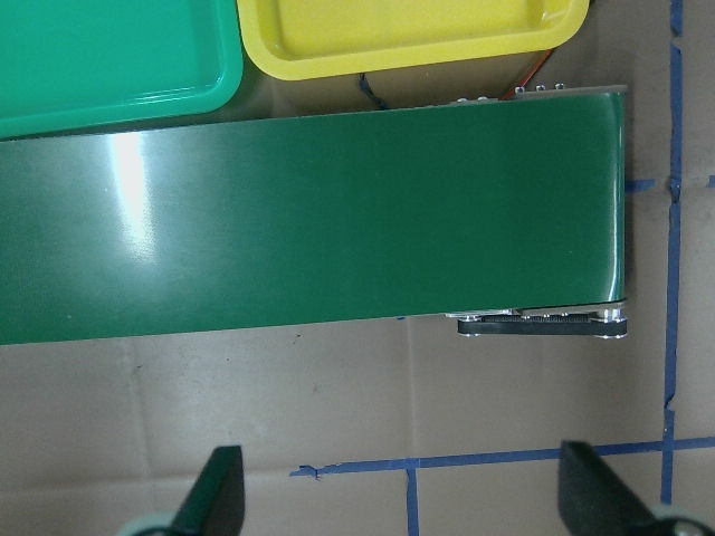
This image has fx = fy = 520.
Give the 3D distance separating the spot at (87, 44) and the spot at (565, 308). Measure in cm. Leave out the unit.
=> 43.3
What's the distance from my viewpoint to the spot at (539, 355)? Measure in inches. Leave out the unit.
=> 18.2
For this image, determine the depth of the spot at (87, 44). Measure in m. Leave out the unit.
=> 0.418
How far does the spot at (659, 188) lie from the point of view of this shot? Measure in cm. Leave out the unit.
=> 43.9
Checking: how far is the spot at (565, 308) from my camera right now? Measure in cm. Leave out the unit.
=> 38.4
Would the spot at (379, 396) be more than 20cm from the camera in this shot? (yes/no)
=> yes
